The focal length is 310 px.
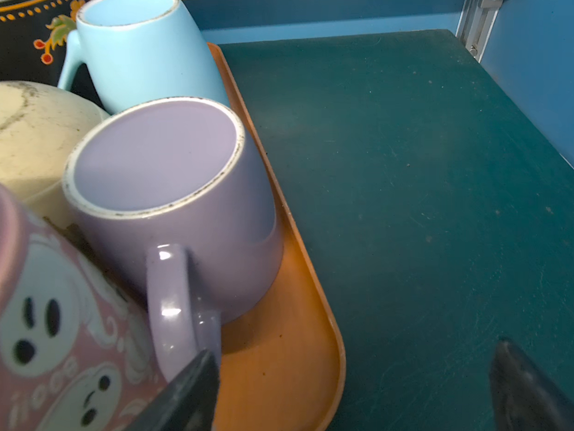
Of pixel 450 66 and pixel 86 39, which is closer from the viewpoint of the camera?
pixel 86 39

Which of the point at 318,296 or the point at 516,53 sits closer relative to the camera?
the point at 318,296

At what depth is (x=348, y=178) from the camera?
241mm

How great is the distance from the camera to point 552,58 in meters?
0.267

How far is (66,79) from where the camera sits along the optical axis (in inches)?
8.50

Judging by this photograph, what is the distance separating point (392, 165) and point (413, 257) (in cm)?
8.0

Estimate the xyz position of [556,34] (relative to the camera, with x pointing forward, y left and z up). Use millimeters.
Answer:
(259, -271, 170)

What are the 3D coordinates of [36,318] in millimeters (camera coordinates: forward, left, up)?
(93, 61, -23)

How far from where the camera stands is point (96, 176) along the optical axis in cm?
14.4

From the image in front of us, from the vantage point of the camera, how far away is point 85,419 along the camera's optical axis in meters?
0.110

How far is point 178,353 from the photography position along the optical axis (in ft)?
0.416

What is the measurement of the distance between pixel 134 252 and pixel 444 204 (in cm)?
19.5

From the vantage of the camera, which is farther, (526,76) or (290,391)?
(526,76)

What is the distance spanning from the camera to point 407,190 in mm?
228

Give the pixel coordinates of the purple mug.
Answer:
[180,199]

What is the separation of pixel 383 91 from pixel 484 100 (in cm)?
10.3

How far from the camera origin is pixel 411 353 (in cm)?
16.7

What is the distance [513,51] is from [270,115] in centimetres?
29.7
